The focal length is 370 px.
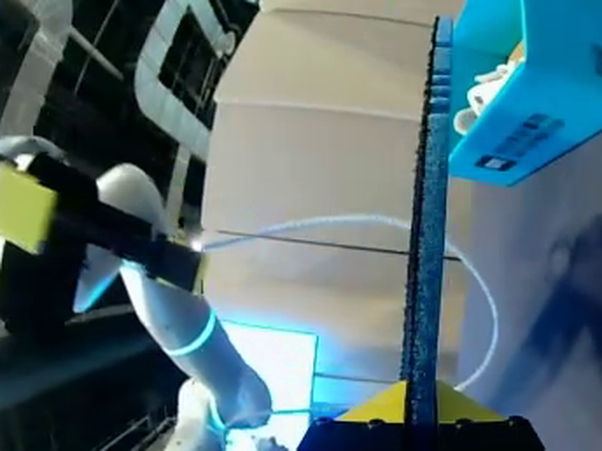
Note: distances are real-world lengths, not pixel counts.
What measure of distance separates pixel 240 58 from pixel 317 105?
60.1cm

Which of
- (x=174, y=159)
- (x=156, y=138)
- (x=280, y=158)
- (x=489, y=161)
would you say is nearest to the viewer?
(x=489, y=161)

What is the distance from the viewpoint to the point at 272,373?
1762 millimetres

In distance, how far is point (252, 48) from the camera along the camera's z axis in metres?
1.973

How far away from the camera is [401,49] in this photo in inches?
73.38

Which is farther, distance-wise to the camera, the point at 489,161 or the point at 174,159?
the point at 174,159

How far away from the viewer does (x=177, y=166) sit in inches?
248.08

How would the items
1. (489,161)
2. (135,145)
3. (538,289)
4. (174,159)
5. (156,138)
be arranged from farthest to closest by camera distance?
(174,159) → (156,138) → (135,145) → (489,161) → (538,289)

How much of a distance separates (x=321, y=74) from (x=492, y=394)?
5.637 feet

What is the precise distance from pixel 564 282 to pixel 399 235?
1.451 metres

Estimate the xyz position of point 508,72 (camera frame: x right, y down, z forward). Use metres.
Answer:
(0.254, -0.208, 0.396)

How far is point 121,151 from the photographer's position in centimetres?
508.0

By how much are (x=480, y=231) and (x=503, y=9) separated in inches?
18.49

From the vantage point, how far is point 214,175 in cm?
195.2

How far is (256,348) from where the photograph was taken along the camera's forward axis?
182.3 cm

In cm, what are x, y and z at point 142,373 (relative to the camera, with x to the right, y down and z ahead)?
(-295.9, 241.0, 571.3)

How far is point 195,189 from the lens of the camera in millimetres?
6846

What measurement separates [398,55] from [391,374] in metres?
1.781

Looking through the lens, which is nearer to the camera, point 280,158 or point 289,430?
point 289,430

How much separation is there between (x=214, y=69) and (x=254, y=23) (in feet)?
15.795

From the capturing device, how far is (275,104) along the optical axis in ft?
5.968

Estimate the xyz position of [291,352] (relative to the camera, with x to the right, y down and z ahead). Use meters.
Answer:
(-0.073, 0.633, 1.806)

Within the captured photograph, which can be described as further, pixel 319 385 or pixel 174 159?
pixel 174 159
